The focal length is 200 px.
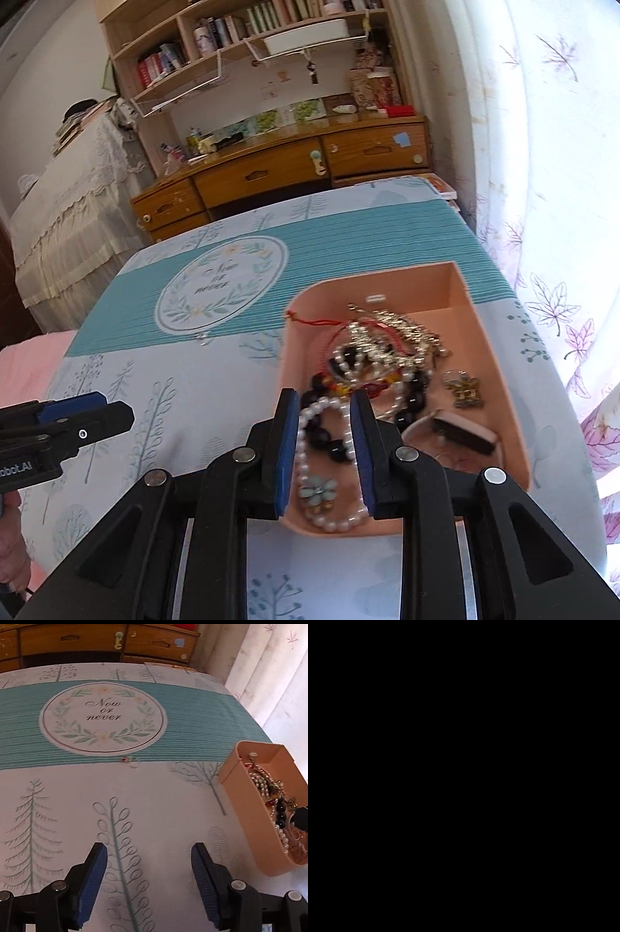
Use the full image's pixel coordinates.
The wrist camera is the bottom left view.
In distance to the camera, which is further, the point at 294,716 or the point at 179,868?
the point at 294,716

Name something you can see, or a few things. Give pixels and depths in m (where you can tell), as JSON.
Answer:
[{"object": "small ring", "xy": [134, 764]}, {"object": "table", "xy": [25, 816], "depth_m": 0.171}]

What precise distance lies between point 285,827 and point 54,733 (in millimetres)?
341

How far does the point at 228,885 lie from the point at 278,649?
65.8 centimetres

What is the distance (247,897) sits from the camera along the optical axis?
61mm

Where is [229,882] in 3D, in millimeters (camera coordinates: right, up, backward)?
(33, -45, -73)

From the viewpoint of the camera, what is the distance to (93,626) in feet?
2.177

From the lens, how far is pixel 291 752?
1.506 feet

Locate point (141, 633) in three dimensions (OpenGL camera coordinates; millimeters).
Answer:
(-51, 662, -735)

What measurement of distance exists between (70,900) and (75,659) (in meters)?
0.989

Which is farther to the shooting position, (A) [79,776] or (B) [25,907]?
(A) [79,776]

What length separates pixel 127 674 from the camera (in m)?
0.405

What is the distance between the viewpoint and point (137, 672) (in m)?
0.422

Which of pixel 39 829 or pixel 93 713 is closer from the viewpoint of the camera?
pixel 39 829

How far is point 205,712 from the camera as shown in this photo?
0.367m

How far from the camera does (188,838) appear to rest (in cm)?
19.9

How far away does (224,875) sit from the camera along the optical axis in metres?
0.078

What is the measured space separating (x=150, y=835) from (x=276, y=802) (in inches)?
7.34
